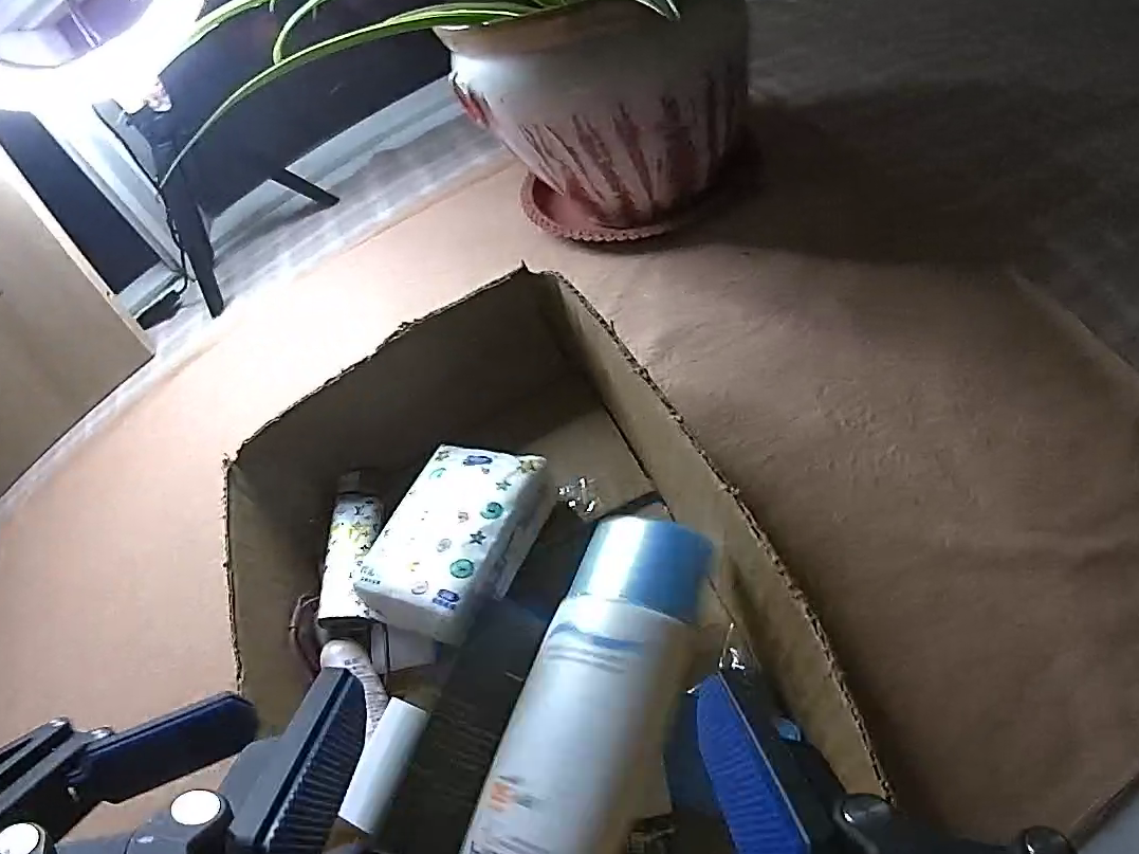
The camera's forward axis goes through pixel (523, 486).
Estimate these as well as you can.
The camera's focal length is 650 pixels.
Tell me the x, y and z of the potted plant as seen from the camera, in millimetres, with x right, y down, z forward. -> [27, -204, 224]
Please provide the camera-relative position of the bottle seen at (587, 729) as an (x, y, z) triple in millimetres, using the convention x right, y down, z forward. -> [16, 61, 173]
